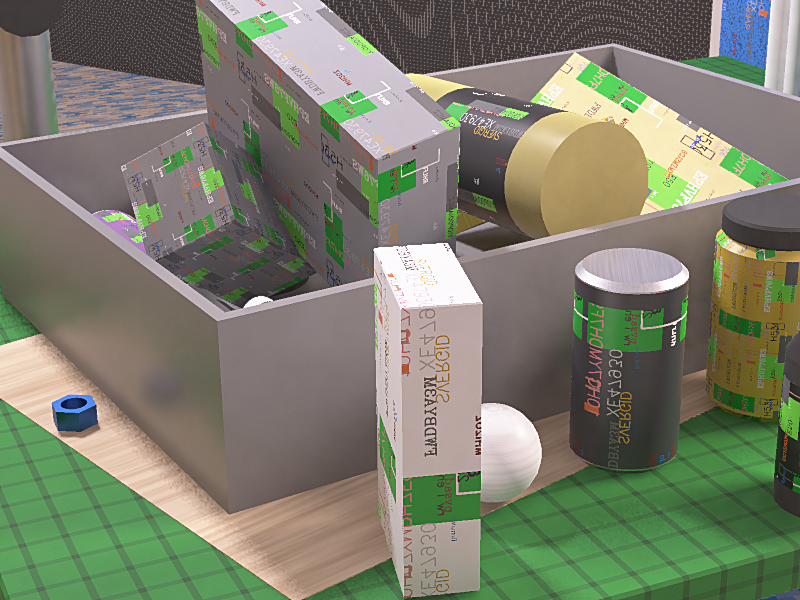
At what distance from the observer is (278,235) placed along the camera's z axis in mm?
1042

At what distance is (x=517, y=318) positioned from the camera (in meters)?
0.95

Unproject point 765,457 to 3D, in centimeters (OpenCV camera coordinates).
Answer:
(22.2, 9.6, 93.6)

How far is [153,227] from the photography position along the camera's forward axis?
1004 mm

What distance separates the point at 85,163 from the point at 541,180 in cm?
39.6

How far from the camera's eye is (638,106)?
1233 millimetres

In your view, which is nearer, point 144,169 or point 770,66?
point 144,169

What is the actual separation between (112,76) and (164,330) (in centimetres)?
368.3

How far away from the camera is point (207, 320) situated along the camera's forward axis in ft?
2.77

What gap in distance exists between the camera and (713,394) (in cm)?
99.1

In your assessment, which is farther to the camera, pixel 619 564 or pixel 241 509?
pixel 241 509

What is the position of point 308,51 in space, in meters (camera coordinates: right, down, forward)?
(-0.058, -0.158, 0.980)

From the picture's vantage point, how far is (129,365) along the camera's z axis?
3.186ft

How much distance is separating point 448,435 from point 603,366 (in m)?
0.16

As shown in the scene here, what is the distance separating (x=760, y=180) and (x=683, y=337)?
354 mm

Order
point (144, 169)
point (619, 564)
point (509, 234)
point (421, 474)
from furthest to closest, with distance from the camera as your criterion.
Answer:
point (509, 234) → point (144, 169) → point (619, 564) → point (421, 474)

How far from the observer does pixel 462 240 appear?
4.221 ft

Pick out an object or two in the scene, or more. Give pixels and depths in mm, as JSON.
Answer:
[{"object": "box", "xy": [428, 417], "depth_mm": 758}]
